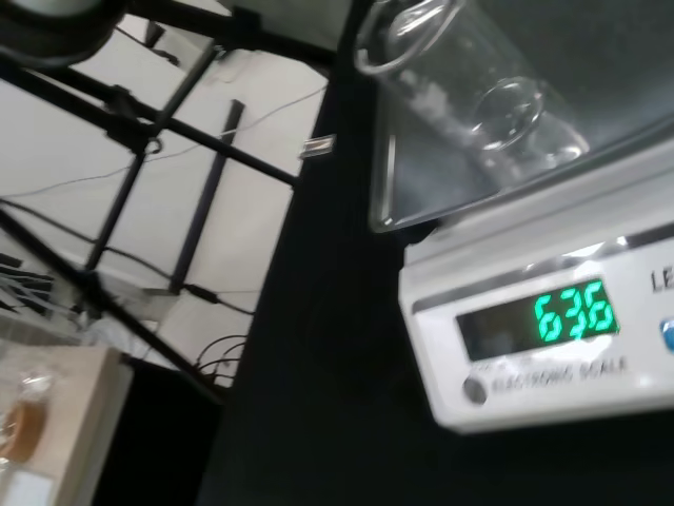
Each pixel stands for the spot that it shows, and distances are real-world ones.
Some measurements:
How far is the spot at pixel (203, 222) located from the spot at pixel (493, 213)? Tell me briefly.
About 2.50 m, straight-line.
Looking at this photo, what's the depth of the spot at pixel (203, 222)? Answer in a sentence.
The depth is 2.74 m.
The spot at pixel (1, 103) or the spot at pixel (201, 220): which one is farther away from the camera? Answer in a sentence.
I'd go with the spot at pixel (201, 220).
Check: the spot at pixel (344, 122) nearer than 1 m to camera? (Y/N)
Y
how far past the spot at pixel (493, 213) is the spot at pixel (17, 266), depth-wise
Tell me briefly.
Roughly 2.04 m farther from the camera.
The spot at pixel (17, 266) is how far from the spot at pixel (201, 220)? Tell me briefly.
roughly 0.72 m
